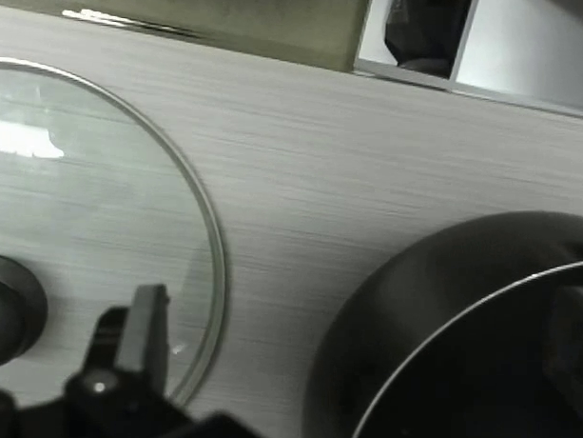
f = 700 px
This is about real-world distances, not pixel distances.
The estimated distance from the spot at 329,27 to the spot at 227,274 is 0.920 meters.
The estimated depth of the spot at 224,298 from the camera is 0.392 meters.
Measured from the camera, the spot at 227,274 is 0.389 meters away.
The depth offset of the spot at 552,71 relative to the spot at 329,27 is -0.406 meters.
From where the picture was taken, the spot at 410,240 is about 0.401 meters away.
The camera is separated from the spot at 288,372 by 0.412 meters.
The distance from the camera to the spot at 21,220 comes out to 0.360 meters.
